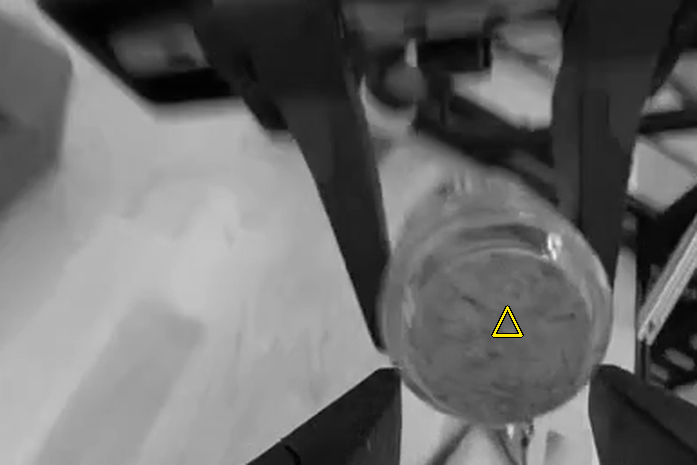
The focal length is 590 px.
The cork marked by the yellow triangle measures 2.8 centimeters across.
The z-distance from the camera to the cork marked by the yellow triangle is 9.1 centimeters.
